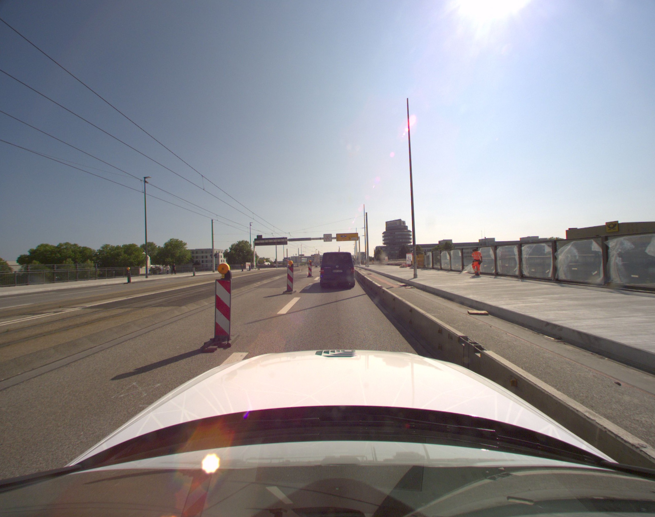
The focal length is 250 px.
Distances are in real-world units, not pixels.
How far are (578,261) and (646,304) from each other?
15.5ft

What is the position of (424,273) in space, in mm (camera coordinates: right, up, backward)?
(7304, -1272, -19260)

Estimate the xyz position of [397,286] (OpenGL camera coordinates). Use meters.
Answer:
(3.77, -1.67, -14.16)

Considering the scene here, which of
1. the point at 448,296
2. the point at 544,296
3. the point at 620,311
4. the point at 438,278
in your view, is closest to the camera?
the point at 620,311

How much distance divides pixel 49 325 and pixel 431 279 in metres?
15.4

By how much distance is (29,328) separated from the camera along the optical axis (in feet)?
17.3

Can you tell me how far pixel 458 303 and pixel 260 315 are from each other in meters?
6.57

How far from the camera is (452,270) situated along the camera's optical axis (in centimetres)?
1999

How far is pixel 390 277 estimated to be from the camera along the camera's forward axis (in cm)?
2052

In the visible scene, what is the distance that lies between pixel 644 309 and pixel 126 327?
11393mm

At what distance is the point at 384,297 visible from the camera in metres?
8.02

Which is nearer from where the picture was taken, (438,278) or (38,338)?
(38,338)

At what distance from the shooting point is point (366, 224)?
43871 mm

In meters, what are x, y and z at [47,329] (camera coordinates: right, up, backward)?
(-5.97, -1.51, -5.15)

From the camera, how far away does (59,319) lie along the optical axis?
6.11 meters

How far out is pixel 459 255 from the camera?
19.3 meters

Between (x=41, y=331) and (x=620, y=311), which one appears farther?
(x=620, y=311)

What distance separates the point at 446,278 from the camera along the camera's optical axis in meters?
14.6

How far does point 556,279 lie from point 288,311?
38.2ft

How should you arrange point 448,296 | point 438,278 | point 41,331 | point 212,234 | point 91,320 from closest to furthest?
point 41,331
point 91,320
point 448,296
point 438,278
point 212,234

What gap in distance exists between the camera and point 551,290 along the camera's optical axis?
843cm

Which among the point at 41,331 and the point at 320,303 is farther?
the point at 320,303

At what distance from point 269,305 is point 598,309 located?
28.5 ft
